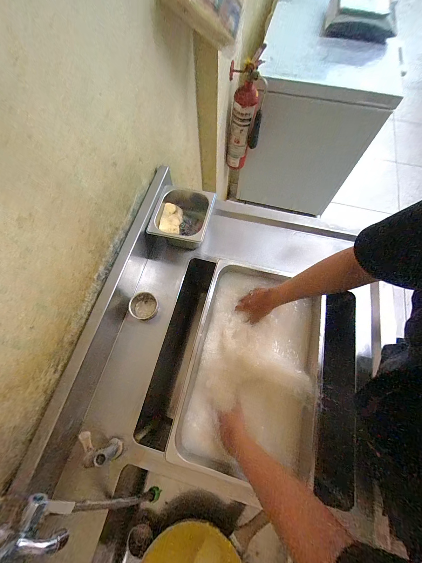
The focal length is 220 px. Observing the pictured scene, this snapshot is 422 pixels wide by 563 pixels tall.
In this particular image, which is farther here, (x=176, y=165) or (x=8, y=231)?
(x=176, y=165)

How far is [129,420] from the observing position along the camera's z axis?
578 millimetres

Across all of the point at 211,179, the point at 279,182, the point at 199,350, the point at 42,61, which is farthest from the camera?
the point at 279,182

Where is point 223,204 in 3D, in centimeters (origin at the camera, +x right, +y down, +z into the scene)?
(4.1, -26.0, 74.9)

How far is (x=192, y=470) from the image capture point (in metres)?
0.482

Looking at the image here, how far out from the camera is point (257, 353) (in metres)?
0.631

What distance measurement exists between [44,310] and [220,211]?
0.554m

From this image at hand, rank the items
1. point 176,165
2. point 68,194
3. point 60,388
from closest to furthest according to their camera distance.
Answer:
point 68,194
point 60,388
point 176,165

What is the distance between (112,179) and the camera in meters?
0.498

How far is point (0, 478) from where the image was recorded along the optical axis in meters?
0.388

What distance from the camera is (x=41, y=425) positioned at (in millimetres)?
461

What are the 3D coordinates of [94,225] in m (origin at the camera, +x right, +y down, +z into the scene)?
(-0.250, -0.120, 0.475)

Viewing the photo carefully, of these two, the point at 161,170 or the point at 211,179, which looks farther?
the point at 211,179

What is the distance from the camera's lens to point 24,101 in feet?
0.957

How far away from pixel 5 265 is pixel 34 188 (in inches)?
4.75

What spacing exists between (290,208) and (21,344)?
1.868m

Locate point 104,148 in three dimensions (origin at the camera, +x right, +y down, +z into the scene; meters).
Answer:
(-0.219, -0.275, 0.457)

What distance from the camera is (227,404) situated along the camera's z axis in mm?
593

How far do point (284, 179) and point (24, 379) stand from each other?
5.679ft

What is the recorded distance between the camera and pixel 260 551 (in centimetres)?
66.7

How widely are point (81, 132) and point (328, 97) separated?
3.832 feet

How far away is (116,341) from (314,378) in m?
0.542

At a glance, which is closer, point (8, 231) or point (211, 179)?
point (8, 231)
